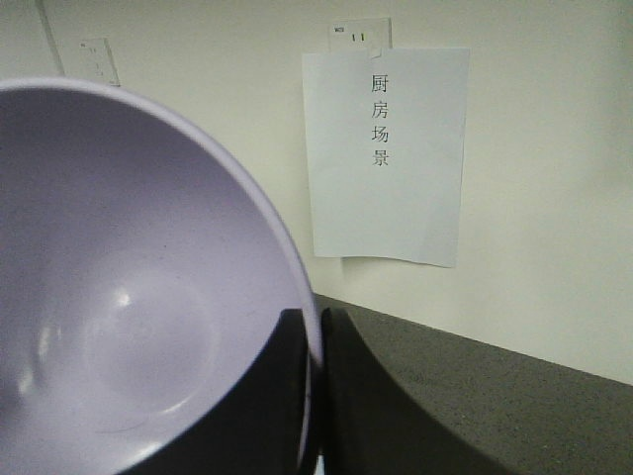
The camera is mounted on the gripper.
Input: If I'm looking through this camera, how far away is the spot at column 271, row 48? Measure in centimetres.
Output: 70.4
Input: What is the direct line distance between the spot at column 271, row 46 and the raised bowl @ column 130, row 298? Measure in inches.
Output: 23.6
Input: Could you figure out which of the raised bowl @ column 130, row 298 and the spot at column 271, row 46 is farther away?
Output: spot at column 271, row 46
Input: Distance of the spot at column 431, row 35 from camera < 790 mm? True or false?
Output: true
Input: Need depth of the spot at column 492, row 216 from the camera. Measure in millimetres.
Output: 629
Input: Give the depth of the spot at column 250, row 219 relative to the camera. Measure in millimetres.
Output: 143
